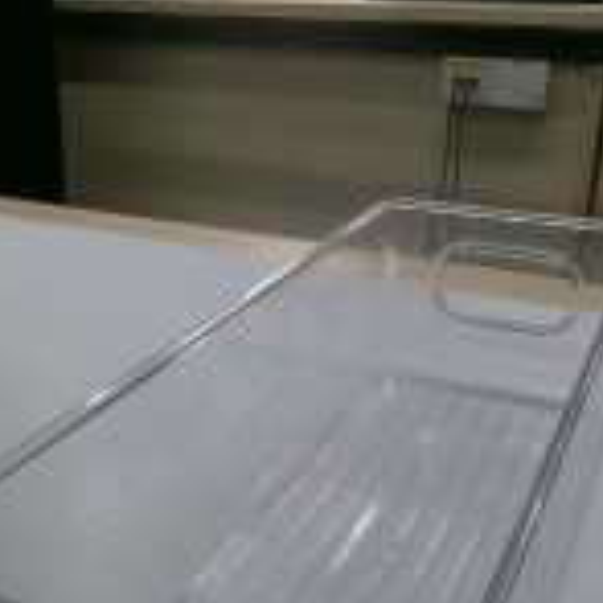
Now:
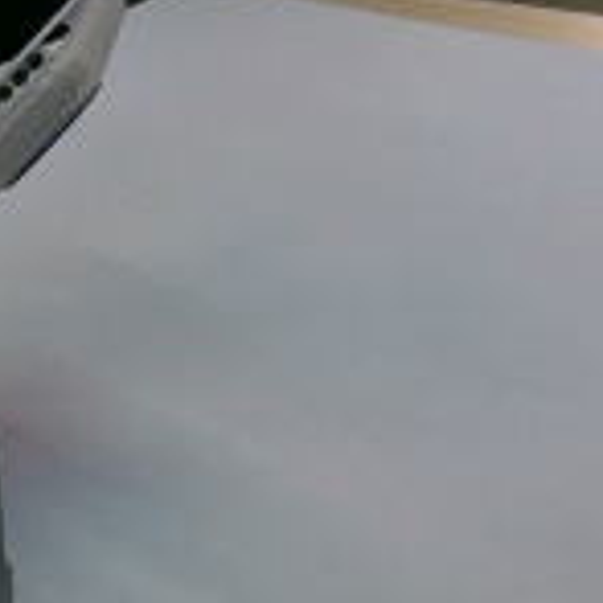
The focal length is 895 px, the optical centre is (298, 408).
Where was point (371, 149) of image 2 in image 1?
out of view
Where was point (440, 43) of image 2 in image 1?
out of view
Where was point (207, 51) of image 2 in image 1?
out of view
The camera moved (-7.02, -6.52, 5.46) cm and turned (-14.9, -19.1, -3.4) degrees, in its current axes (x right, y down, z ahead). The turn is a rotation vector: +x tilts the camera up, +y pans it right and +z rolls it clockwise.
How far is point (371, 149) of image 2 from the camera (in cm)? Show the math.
Same point in image 1: out of view, so can't triangulate
Depth ≈ 40.9 cm
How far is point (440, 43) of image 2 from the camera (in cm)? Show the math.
Same point in image 1: out of view, so can't triangulate
Depth ≈ 48.9 cm
